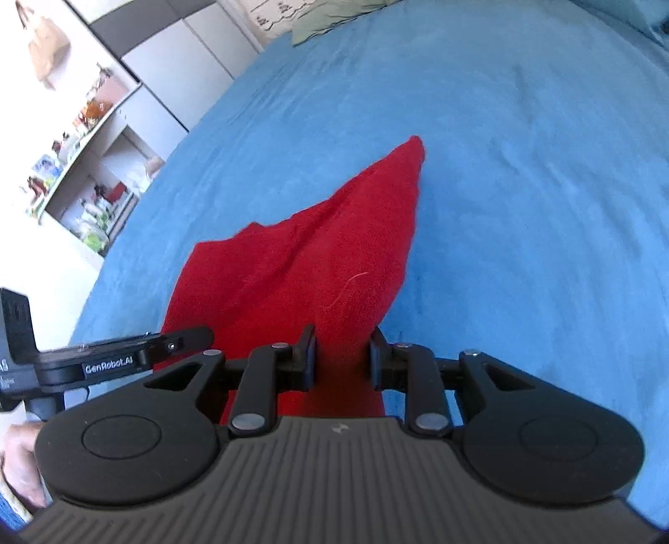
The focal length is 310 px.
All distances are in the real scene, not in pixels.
- distance from the spot at pixel [517, 110] to the spot at pixel [398, 333]: 10 in
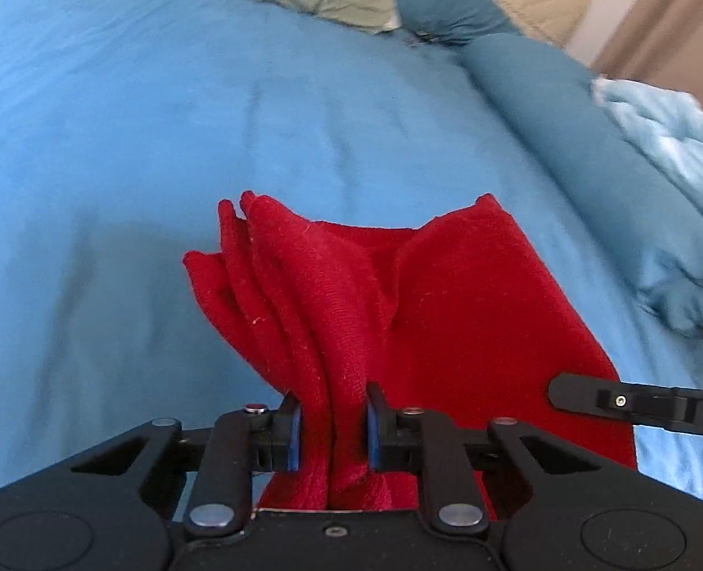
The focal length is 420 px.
- distance from the spot at pixel [13, 153] to the spot at pixel [274, 137]: 11 in
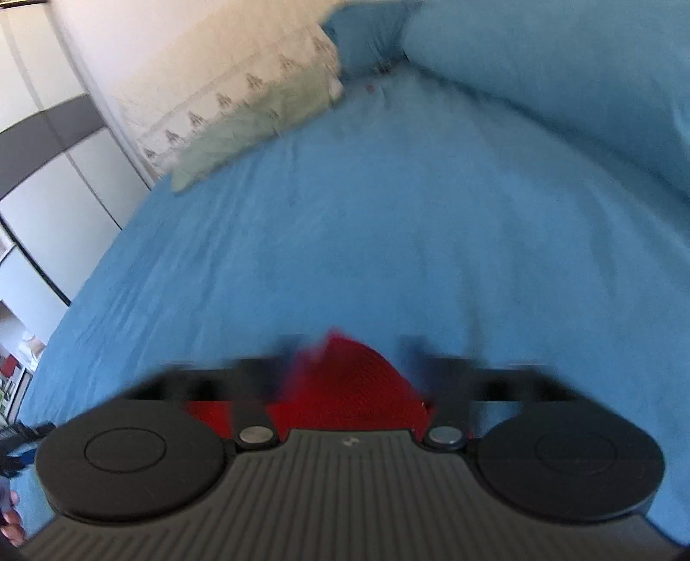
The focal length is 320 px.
- distance from the spot at pixel [561, 300] to the spot at pixel [97, 161]: 69 in
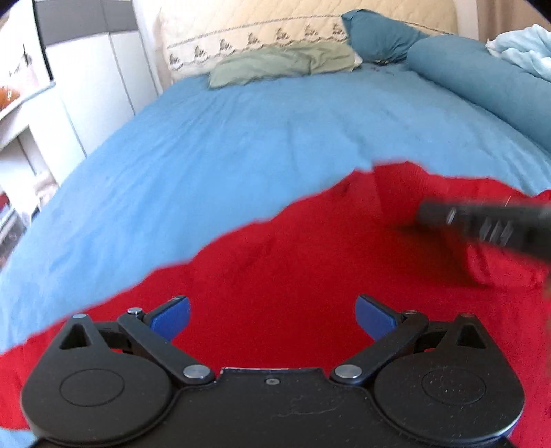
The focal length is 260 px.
- distance from the spot at pixel [425, 242] to the spot at pixel [330, 323]: 5 in
